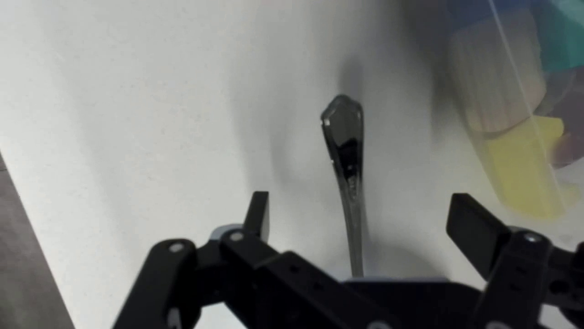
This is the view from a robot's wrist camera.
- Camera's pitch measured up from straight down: 21 deg
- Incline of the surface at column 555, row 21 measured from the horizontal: 17 deg
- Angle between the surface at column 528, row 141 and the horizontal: 31 deg
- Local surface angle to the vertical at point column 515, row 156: 46 deg
